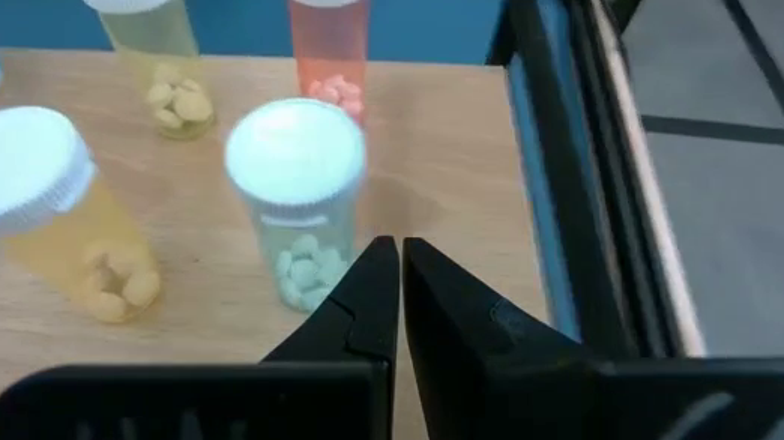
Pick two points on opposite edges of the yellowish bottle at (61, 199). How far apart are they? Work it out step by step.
Real size ≈ 2.7 cm
Edges: (19, 263), (89, 158)
Apparent size = √((89 − 19)² + (263 − 158)²) = 126 px
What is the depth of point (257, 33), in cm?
43.3
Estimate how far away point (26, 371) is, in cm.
12.9
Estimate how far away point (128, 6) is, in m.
0.127
